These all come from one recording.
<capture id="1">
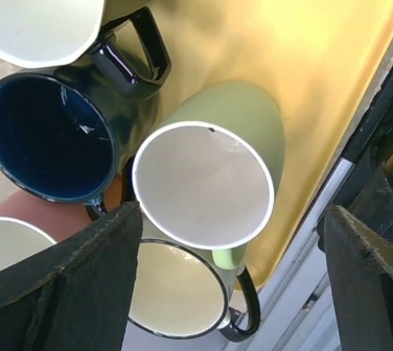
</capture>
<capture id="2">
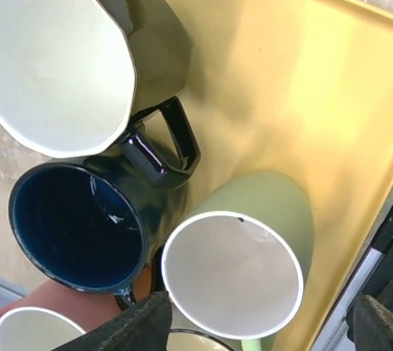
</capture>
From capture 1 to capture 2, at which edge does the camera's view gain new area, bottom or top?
top

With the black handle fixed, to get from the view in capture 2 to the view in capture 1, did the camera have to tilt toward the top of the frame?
no

